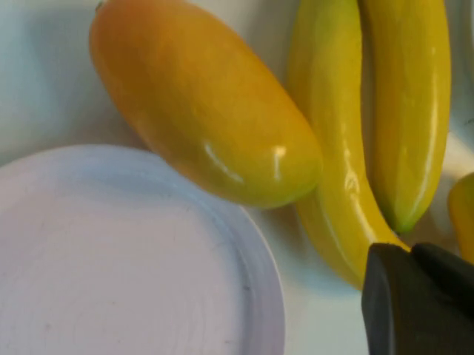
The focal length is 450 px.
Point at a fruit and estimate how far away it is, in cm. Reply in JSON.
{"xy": [206, 105], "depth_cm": 17.6}
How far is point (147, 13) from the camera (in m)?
0.178
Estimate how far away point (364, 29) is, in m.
0.258
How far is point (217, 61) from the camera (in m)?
0.180
